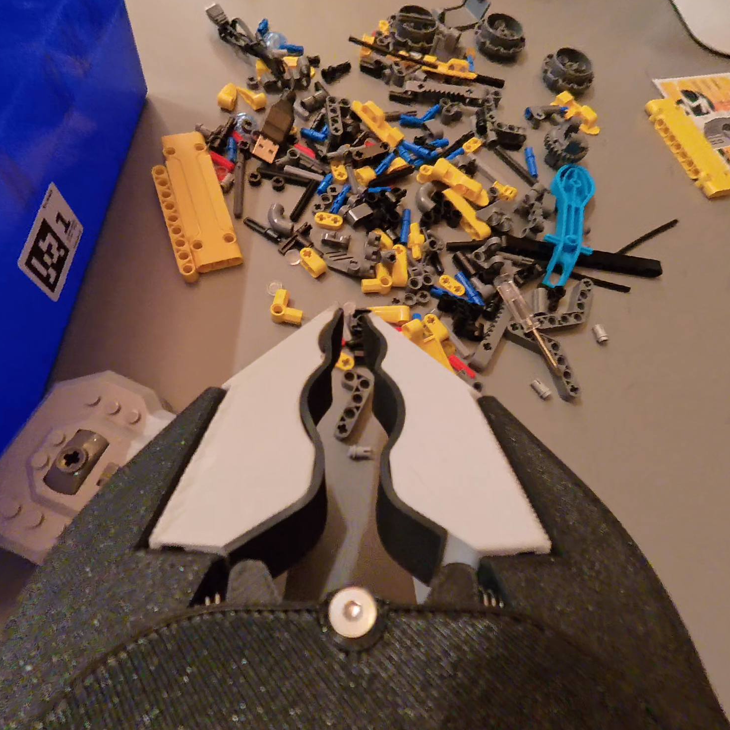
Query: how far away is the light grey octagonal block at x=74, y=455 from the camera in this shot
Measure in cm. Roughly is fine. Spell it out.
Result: thirteen centimetres
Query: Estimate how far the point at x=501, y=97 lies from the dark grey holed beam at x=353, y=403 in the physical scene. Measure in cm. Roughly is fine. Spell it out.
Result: twenty-six centimetres
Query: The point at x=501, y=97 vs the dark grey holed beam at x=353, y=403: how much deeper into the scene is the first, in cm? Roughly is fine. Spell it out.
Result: ten centimetres
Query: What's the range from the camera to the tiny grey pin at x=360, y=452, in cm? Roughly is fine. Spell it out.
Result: eighteen centimetres
